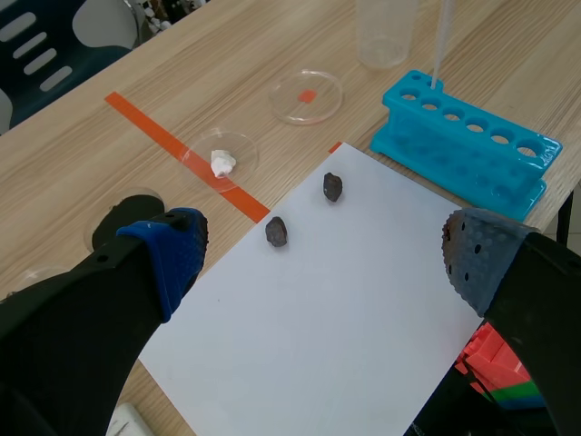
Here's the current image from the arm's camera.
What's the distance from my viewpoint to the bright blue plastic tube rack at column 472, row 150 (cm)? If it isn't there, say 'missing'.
Approx. 32.2 cm
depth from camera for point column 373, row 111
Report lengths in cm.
Approx. 42.6 cm
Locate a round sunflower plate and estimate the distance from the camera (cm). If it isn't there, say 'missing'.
missing
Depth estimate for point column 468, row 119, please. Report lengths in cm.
Approx. 31.4 cm
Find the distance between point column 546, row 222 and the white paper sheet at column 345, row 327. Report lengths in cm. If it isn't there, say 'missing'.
Approx. 21.1 cm
